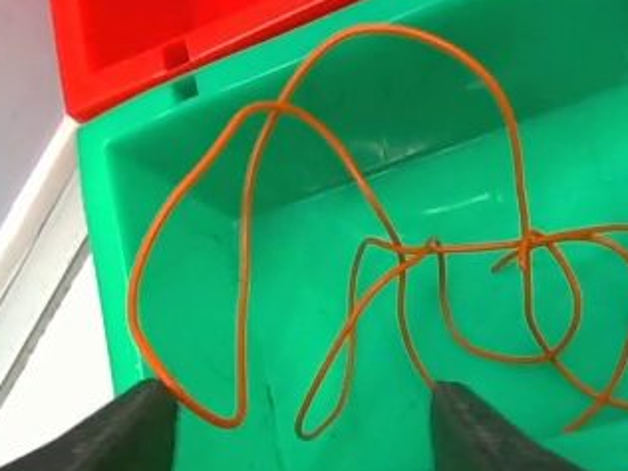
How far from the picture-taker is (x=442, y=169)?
250 mm

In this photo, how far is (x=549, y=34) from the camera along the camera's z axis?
202mm

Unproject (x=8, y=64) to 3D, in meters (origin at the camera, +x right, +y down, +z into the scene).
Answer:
(-0.109, -0.060, 0.285)

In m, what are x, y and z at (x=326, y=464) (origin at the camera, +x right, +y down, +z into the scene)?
(0.004, 0.072, 0.239)

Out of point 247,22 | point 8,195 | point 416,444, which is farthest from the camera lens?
point 8,195

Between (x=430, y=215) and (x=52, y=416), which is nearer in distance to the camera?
(x=430, y=215)

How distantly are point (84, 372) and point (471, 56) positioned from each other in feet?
0.574

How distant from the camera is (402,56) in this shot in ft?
0.650

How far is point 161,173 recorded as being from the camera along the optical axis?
0.219 metres

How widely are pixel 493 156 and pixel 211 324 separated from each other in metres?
0.102

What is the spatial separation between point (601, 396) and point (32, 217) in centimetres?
22.1

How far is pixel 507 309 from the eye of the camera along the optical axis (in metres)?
0.233

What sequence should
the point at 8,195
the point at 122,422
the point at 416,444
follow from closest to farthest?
the point at 122,422 < the point at 416,444 < the point at 8,195

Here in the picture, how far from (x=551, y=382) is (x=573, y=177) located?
2.45 inches

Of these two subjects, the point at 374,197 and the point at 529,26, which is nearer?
the point at 529,26

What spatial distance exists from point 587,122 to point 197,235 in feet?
0.404

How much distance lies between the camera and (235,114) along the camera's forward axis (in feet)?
0.670

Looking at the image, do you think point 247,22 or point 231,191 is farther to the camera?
point 231,191

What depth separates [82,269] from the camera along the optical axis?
29.3cm

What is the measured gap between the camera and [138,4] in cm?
25.2

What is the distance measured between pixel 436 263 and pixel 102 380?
0.127 meters

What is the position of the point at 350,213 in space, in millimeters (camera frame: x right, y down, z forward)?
(12, -7, 257)

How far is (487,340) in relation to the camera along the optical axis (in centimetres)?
23.2
